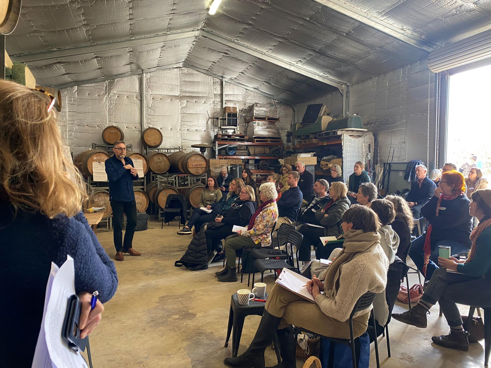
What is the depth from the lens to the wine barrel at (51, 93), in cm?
358.2
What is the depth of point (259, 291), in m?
2.691
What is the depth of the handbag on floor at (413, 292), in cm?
371.9
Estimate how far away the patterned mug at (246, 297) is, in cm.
256.1
